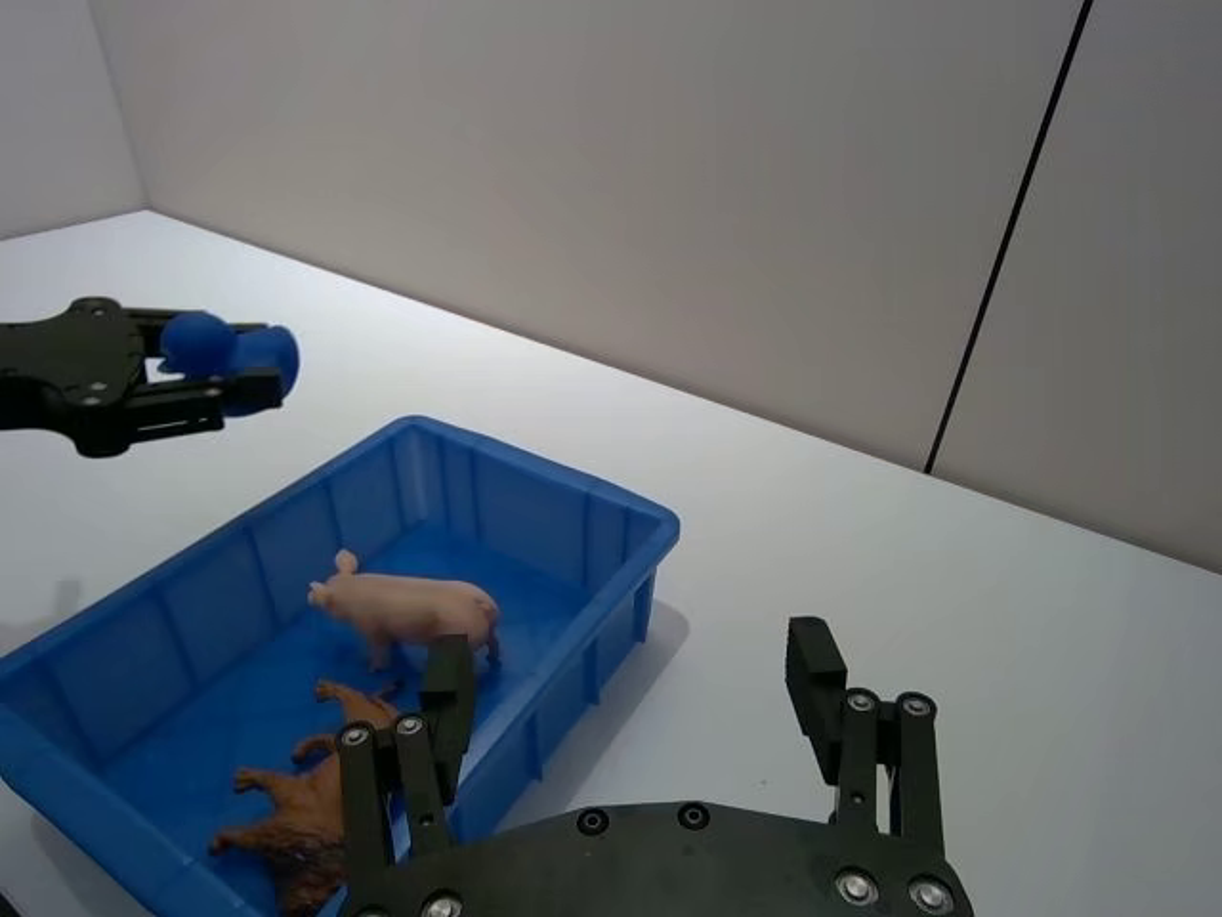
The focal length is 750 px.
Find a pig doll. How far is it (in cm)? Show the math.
Location: (392, 610)
Opposite edges: (307, 595), (497, 647)
Apparent size = sqrt((497 - 307)^2 + (647 - 595)^2) = 197 px
True size: about 9.2 cm
Distance = focal length * true size / apparent size = 750 * 9.2 / 197 = 35.0 cm
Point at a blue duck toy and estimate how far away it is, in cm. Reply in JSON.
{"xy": [201, 344], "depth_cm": 31.1}
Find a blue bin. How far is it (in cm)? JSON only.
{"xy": [176, 682], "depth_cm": 34.0}
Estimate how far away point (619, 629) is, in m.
0.36
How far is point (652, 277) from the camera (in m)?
0.60
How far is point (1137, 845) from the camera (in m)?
0.31
